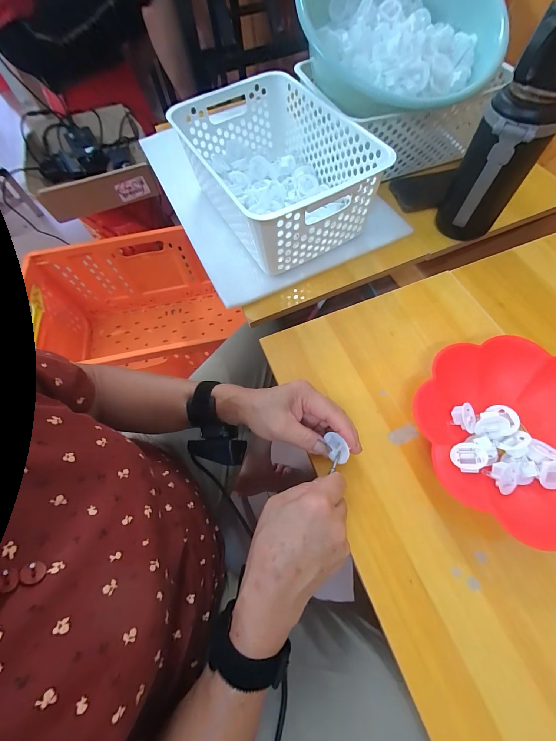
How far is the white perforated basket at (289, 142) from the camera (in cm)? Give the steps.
Opposite edges: (248, 77), (333, 250)
Physical size ≈ 30.2 cm
Size in the image = √((333 − 248)² + (250 − 77)²) = 193 px
Focal length ≈ 300 px
Distance from the camera = focal length × physical size ÷ size in the image = 300 × 30.2 ÷ 193 = 46.9 cm
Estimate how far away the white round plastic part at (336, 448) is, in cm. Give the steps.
Opposite edges: (331, 431), (342, 465)
Physical size ≈ 3.5 cm
Size in the image = √((342 − 331)² + (465 − 431)²) = 36 px
Distance from the camera = focal length × physical size ÷ size in the image = 300 × 3.5 ÷ 36 = 29.2 cm
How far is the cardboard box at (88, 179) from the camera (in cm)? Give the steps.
Opposite edges: (22, 169), (140, 133)
Physical size ≈ 32.1 cm
Size in the image = √((140 − 22)² + (169 − 133)²) = 123 px
Distance from the camera = focal length × physical size ÷ size in the image = 300 × 32.1 ÷ 123 = 78.3 cm
